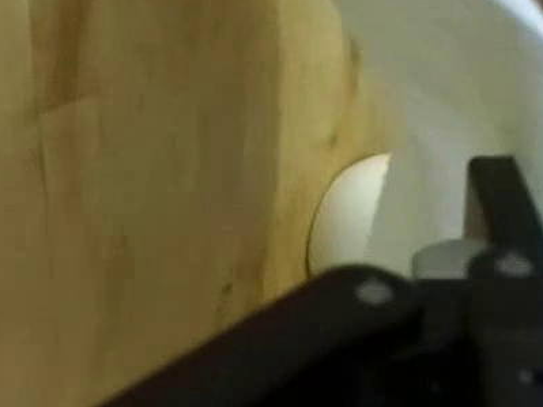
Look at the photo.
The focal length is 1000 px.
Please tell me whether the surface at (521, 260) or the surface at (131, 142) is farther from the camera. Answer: the surface at (131, 142)
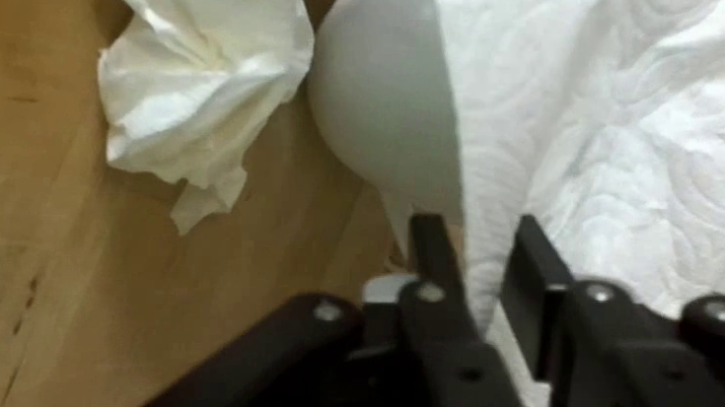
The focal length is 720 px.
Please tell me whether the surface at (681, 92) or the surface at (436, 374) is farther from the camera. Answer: the surface at (681, 92)
